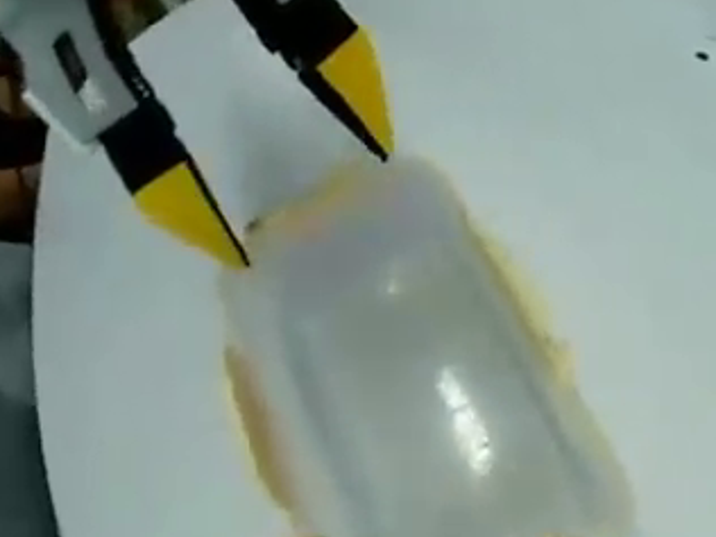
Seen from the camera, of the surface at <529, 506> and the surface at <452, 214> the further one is the surface at <452, 214>.
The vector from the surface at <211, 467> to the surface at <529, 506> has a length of 17.0 centimeters.
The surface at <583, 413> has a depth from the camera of 19.4 centimeters.
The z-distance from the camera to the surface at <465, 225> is 25.7 centimeters.
